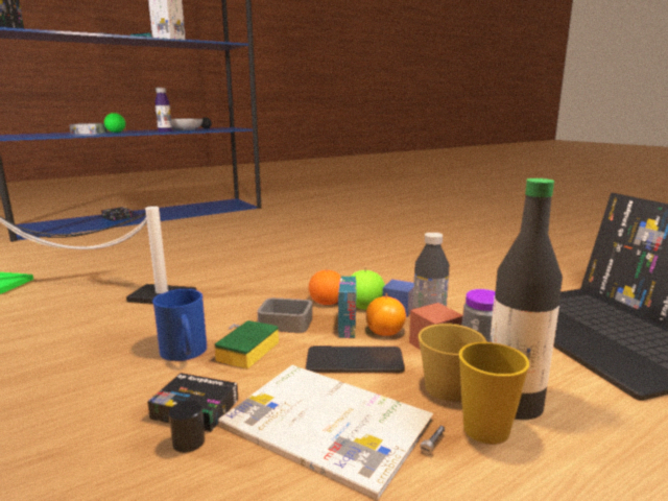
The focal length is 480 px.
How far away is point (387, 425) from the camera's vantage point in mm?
593

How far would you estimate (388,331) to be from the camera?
81.4cm

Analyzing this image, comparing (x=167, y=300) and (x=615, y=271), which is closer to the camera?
(x=167, y=300)

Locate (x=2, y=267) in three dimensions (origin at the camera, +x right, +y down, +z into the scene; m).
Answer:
(-0.828, 0.043, 1.203)

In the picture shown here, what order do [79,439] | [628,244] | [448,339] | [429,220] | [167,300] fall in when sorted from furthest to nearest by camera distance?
[429,220] > [628,244] > [167,300] > [448,339] > [79,439]

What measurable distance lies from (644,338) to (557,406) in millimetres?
272

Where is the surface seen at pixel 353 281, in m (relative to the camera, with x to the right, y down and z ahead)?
(0.034, 0.055, 0.854)

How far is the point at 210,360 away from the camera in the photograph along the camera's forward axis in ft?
2.502

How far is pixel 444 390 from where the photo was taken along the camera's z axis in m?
0.650

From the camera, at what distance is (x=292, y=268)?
3.881 ft

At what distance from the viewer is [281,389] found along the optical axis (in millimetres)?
668

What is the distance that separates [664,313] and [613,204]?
0.236 meters

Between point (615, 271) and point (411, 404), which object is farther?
point (615, 271)

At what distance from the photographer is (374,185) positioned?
2369 millimetres

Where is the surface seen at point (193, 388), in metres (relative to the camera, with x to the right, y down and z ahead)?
(-0.186, 0.183, 0.638)

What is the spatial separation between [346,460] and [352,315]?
12.17 inches

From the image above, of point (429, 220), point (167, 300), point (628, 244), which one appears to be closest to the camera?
point (167, 300)

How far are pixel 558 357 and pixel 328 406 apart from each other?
0.391 m

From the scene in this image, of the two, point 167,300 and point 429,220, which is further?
point 429,220

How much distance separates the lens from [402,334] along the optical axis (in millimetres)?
845

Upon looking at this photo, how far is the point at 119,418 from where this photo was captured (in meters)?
0.625

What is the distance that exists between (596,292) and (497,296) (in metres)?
0.501

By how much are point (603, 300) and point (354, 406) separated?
0.613 meters
